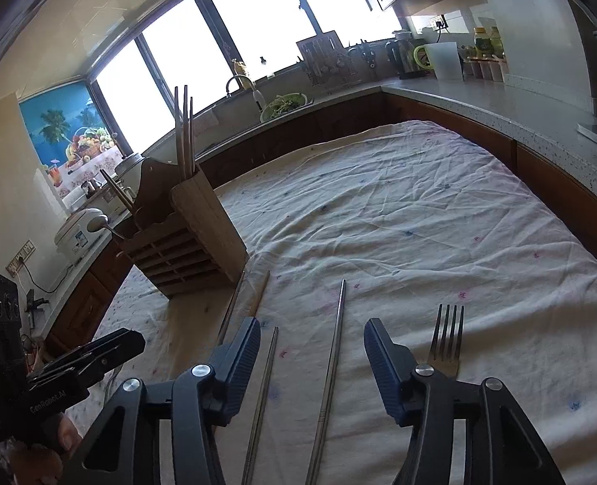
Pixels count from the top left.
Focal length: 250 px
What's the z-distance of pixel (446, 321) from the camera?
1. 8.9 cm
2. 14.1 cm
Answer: 2
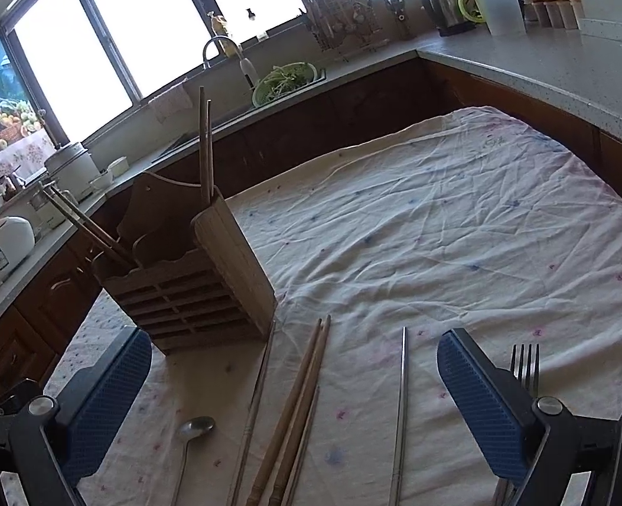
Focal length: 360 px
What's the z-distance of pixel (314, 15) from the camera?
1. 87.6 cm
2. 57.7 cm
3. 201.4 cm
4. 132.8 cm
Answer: 4
